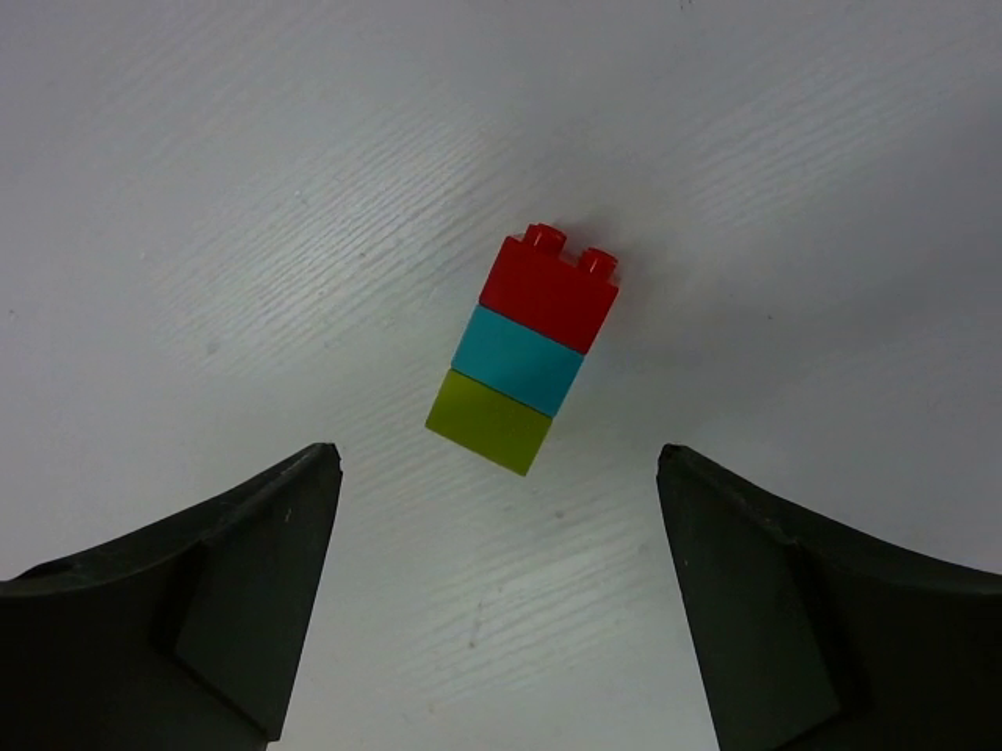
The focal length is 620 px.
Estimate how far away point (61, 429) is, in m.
0.238
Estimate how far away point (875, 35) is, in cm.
15.3
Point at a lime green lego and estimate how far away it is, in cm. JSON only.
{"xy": [478, 418], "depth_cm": 16.7}
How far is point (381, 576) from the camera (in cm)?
22.4
